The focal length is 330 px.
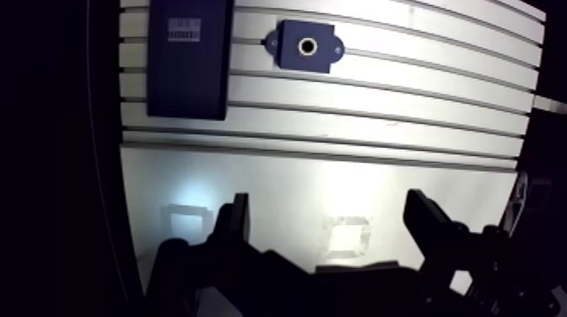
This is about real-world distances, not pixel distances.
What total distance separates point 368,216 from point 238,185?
0.246 m

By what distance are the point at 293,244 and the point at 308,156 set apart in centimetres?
17.9

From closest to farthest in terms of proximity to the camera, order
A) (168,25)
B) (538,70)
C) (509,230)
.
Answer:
(168,25), (538,70), (509,230)

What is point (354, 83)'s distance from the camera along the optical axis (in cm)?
50.1

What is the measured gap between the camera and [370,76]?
491mm

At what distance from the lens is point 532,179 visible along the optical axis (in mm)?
1649

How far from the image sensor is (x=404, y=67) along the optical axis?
0.486 metres

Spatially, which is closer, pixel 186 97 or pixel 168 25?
pixel 168 25

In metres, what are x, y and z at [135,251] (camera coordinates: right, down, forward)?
(-0.274, 0.182, 0.596)

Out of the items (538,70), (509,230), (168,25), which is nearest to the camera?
(168,25)

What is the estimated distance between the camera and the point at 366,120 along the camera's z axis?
1.703ft

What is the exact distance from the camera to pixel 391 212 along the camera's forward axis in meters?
0.578

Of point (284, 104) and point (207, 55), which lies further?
point (284, 104)

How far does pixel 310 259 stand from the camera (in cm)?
61.4

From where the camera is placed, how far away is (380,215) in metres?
0.579

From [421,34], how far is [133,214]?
60.3 centimetres

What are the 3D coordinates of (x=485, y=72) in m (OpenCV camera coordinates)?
(0.395, -0.166, 0.485)

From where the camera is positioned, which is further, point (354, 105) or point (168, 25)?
point (354, 105)

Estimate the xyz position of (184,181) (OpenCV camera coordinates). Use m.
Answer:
(-0.148, 0.034, 0.541)

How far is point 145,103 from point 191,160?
4.84 inches

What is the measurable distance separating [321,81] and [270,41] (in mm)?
104

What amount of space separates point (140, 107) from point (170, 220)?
212 mm

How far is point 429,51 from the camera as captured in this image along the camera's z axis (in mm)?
474
